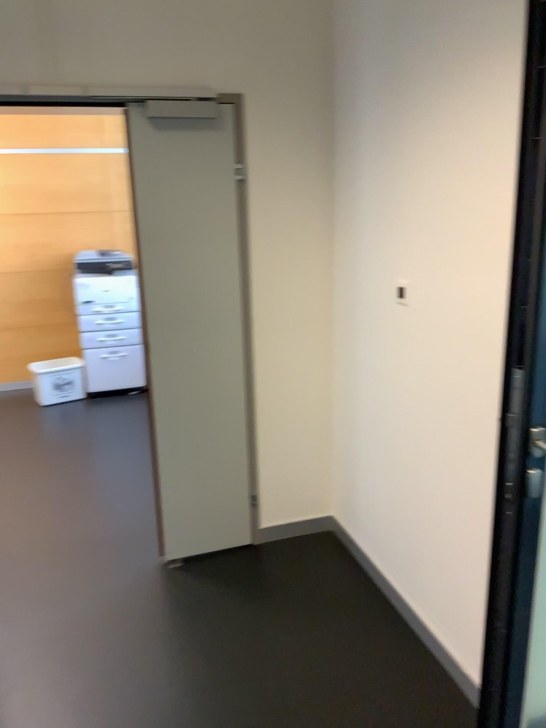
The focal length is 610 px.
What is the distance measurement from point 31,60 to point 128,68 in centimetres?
35

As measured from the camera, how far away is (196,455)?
278cm

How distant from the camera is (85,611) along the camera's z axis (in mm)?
2492

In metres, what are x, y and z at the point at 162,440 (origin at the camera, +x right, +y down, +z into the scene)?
(-0.49, 0.38, 2.71)

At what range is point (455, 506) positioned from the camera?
1.95 metres

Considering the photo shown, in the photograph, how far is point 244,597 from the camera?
8.38 feet

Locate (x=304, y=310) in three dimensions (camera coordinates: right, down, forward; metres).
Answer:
(0.15, -0.21, 2.79)

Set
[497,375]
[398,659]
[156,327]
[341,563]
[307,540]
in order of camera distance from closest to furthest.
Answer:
[497,375], [398,659], [156,327], [341,563], [307,540]

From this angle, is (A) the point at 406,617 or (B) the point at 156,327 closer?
(A) the point at 406,617

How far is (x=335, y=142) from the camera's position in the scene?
2582 millimetres

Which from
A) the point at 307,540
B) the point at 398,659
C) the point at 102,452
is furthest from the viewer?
the point at 102,452

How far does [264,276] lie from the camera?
2.70 metres

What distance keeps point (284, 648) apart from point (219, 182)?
1.85m

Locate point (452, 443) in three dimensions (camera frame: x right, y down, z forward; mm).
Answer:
(574, 279, 1933)

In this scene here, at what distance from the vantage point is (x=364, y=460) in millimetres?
2627

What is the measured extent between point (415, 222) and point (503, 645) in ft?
4.19

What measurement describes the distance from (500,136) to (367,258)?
89 cm

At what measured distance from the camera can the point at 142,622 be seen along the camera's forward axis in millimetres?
2416

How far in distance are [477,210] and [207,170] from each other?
122 centimetres

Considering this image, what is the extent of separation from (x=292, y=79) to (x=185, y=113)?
495 mm

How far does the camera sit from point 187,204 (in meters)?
2.51

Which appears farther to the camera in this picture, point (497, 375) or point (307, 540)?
point (307, 540)

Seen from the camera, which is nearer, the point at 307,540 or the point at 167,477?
the point at 167,477
